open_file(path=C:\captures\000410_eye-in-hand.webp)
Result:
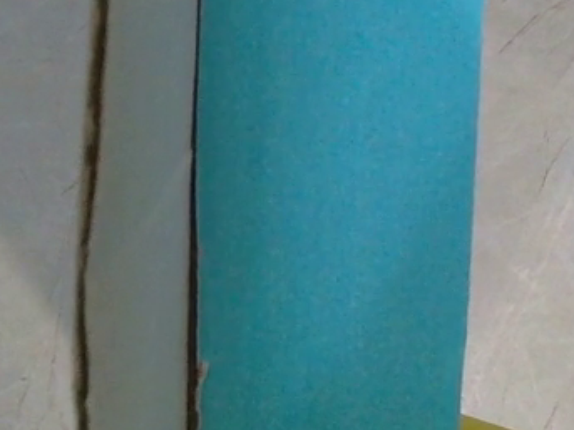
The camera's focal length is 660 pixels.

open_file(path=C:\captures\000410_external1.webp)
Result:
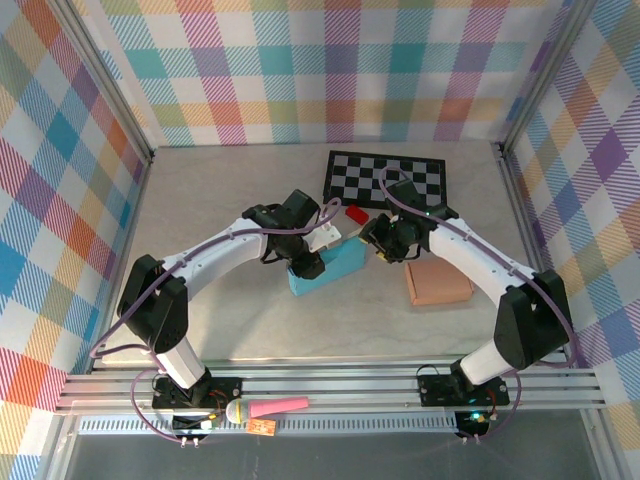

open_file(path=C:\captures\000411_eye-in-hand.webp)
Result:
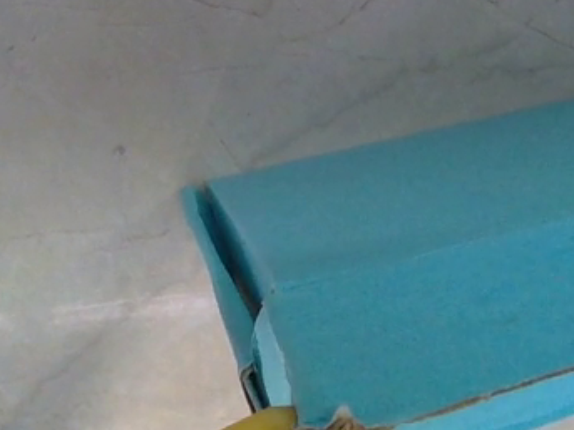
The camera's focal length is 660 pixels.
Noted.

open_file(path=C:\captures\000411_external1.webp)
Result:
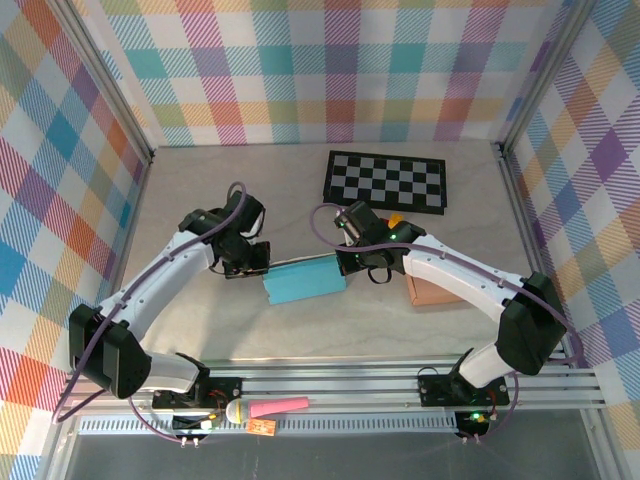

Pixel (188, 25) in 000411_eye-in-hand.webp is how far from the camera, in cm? 20.5
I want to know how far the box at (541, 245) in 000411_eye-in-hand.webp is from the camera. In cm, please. 12.1
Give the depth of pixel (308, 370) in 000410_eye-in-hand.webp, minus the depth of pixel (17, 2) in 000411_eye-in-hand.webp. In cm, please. -13.4
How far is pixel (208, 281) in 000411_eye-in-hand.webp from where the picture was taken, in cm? 23.4
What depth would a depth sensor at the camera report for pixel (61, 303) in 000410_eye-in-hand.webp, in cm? 19.1
